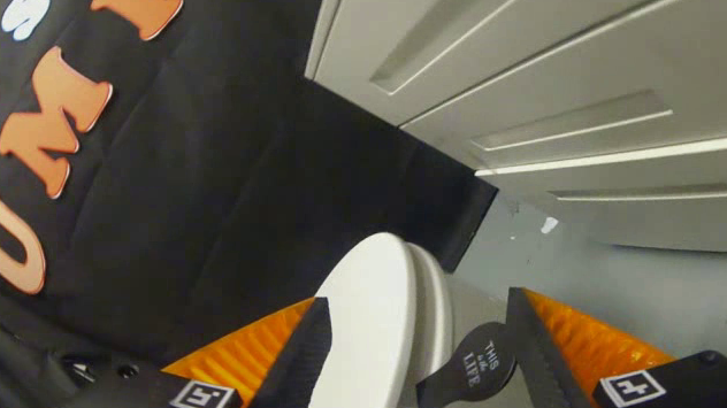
- est. distance the surface at 145,129 to the black cloth wall at pixel 222,186: 27.8 cm
- depth difference (the surface at 382,229 farther than the surface at 169,138): 20.0 cm
- shallower of the surface at 507,272 and the black cloth wall at pixel 222,186: the surface at 507,272
- the surface at 243,220 distance from the surface at 507,272: 67.1 cm
- lens-to-surface at 145,129 distance: 86.2 cm
- the surface at 206,148 z distance from camera: 91.7 cm
